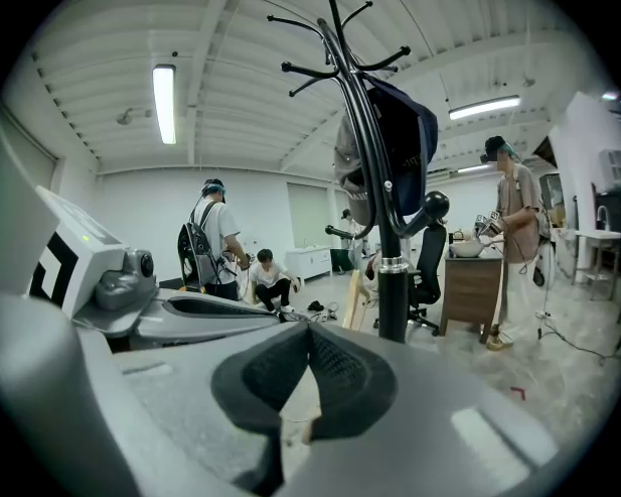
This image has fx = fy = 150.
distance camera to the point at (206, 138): 1.96 metres.
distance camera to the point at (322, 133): 2.22 metres.
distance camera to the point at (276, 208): 3.48 metres.
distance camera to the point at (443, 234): 1.06 metres.
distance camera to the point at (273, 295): 2.26 metres.
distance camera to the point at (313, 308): 2.18 metres.
